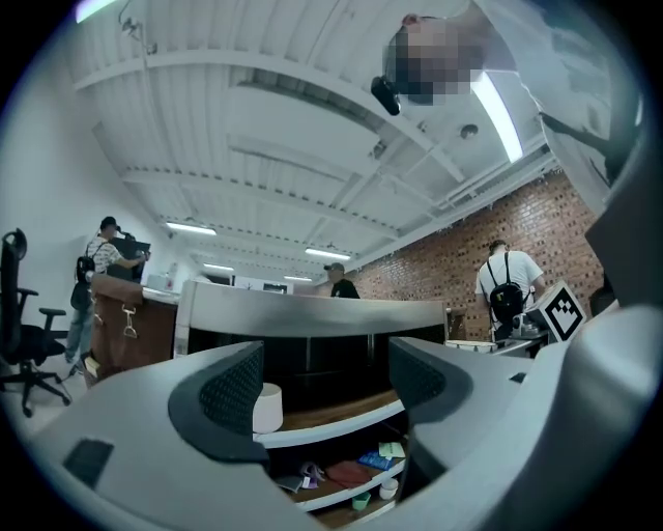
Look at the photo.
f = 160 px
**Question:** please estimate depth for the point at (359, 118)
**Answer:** Around 1260 millimeters

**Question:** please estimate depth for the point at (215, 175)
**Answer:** Around 1999 millimeters

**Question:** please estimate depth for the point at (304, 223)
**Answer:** Around 3457 millimeters

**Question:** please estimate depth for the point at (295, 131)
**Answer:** Around 1210 millimeters

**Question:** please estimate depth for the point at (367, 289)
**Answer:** Around 4294 millimeters

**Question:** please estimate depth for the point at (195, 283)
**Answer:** Around 222 millimeters

